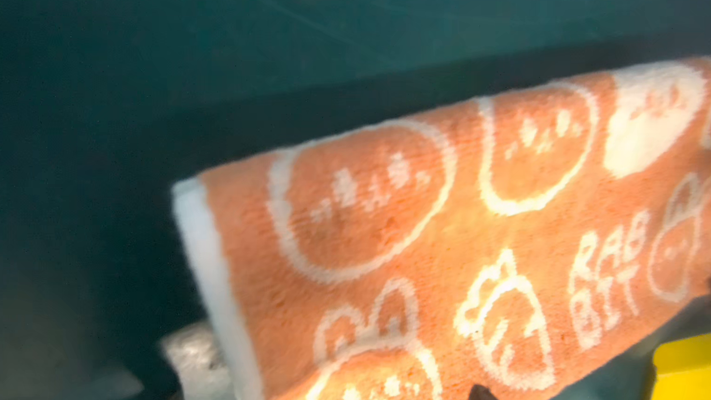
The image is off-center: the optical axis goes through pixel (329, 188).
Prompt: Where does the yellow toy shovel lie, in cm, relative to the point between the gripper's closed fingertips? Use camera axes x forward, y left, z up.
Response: (11.4, -24.5, -5.5)

